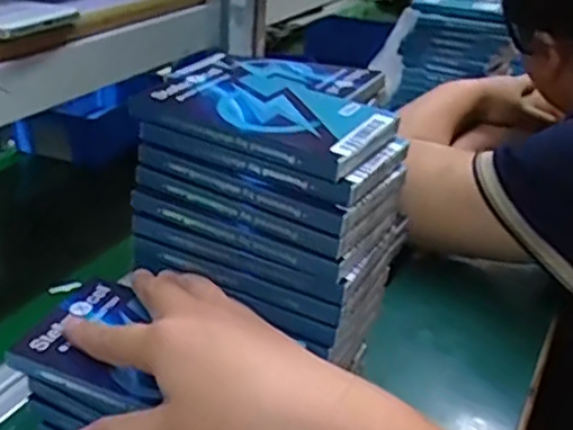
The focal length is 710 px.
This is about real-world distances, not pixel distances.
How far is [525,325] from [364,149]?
324mm

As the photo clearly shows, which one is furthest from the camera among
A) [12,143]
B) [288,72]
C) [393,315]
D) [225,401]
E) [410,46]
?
[410,46]

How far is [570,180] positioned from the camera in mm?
556

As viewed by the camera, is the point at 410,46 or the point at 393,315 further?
the point at 410,46

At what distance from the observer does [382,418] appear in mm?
283

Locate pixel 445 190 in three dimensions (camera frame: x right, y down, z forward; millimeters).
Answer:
(137, -21, 622)

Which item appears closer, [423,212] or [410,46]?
[423,212]

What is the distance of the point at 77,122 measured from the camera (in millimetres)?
804

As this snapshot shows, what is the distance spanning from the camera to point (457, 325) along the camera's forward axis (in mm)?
600

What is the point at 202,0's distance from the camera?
23.47 inches

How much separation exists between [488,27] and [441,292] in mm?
444

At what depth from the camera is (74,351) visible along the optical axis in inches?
13.86

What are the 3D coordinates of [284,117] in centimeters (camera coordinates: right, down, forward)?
(-0.1, -5.3, 38.7)

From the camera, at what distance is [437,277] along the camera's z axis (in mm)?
664

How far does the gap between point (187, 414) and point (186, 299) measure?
0.071 m

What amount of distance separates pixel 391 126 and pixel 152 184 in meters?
0.139

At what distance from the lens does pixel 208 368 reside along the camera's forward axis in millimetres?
285

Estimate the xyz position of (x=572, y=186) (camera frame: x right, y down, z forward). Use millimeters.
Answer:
(218, -22, 555)

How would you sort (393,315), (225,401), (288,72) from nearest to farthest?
(225,401), (288,72), (393,315)

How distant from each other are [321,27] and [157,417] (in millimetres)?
1023

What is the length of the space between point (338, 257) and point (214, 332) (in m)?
0.088

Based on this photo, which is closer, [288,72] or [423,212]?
[288,72]

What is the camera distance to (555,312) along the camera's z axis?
611 mm
